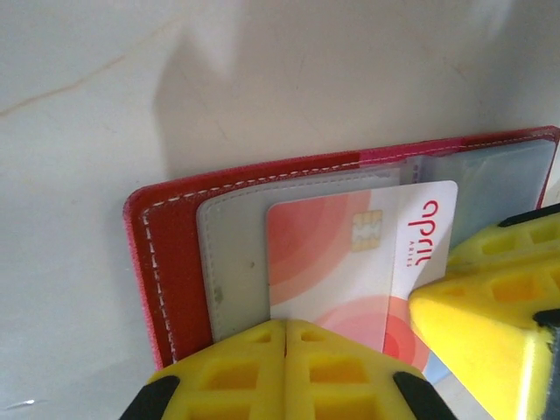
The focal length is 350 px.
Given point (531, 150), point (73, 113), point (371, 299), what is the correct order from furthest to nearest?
point (531, 150) → point (371, 299) → point (73, 113)

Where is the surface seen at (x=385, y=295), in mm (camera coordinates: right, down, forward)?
(31, 25, 102)

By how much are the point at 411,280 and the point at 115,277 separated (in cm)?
8.0

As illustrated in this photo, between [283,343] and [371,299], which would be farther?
[371,299]

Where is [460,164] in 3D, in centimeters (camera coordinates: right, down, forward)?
(5.5, -1.4, 10.4)

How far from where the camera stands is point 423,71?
9.3cm

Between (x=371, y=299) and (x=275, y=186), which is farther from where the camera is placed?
(x=371, y=299)

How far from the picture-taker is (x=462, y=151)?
109 mm

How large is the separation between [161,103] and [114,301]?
0.138 feet

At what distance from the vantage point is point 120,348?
7.7 cm

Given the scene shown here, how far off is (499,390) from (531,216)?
0.06 meters

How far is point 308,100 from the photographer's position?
7.9 cm

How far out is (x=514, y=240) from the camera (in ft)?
0.33

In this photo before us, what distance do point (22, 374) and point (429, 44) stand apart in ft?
0.40

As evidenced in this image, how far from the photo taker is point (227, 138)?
73mm

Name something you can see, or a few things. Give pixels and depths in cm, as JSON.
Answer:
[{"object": "white credit card", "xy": [350, 254], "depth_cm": 9.2}]

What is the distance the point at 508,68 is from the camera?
0.11m

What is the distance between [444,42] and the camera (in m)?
0.09
